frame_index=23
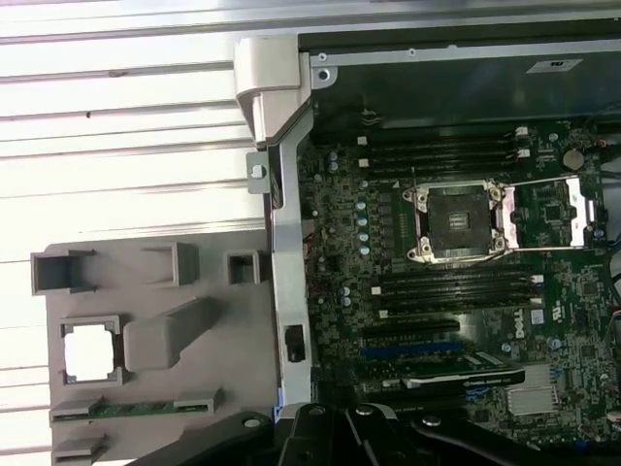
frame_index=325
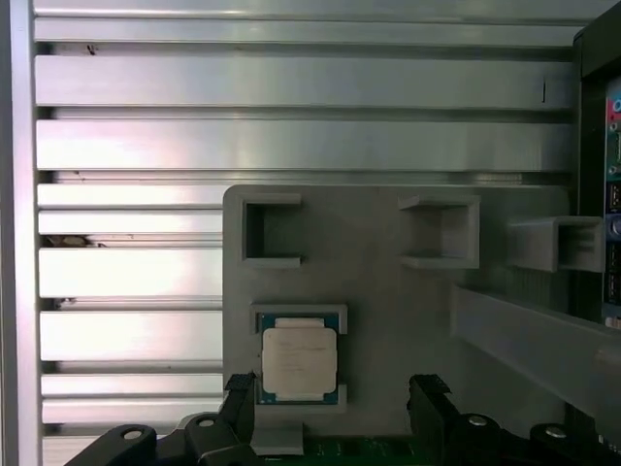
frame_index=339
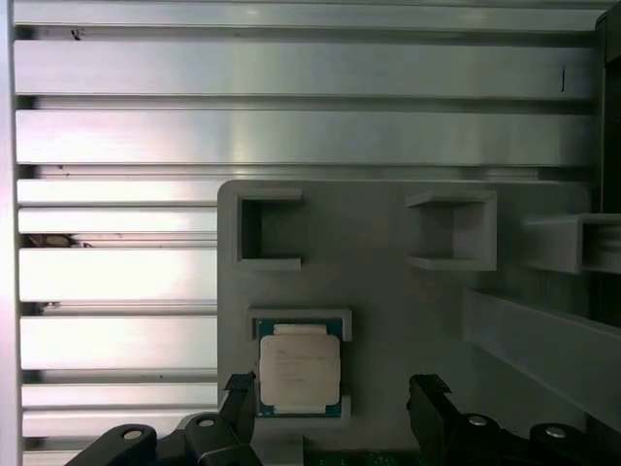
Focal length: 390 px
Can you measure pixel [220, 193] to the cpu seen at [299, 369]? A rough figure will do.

Approximately 11 centimetres

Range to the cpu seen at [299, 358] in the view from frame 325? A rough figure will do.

Approximately 22 centimetres

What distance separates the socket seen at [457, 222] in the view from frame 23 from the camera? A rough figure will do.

Approximately 36 centimetres

